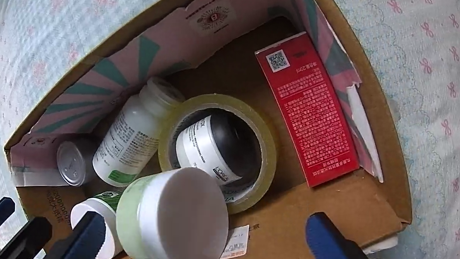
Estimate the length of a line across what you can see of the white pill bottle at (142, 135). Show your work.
True span ≈ 4.5 cm
Edge pixels: (114, 119), (158, 145)
Apparent span = sqrt((158 - 114)^2 + (145 - 119)^2) = 51 px
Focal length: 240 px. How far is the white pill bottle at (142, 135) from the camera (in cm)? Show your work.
Depth = focal length * true span / apparent span = 240 * 4.5 / 51 = 21.2 cm
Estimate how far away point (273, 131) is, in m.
0.172
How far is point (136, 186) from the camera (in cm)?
14.7
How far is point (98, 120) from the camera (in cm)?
24.4
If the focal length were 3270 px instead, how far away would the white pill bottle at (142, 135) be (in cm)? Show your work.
Depth = focal length * true span / apparent span = 3270 * 4.5 / 51 = 288.5 cm
